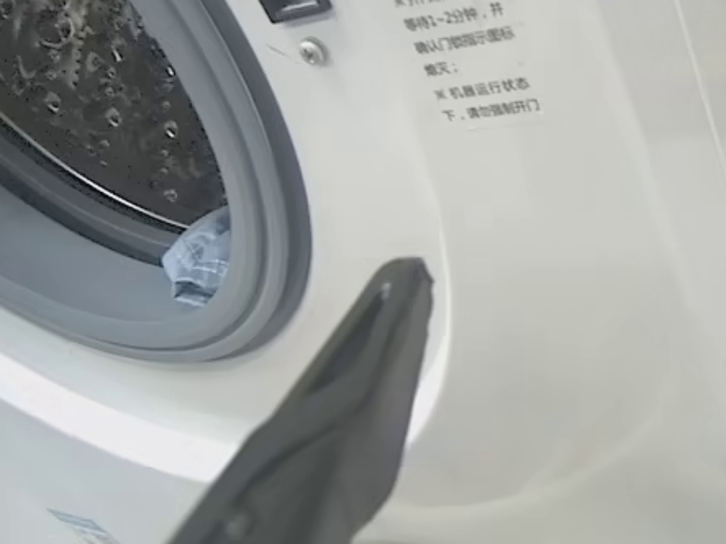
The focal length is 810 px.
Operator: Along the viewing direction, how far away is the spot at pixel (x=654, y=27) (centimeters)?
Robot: 20.1 cm
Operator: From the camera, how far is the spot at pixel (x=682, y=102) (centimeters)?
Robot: 21.6 cm
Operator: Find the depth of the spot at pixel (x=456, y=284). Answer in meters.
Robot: 0.271 m
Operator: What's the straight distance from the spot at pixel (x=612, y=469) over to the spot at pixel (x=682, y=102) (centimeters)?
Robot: 15.2 cm
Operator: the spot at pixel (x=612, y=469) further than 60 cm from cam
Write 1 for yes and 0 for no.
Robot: 0
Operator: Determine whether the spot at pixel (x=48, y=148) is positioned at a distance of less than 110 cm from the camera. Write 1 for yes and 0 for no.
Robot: 1
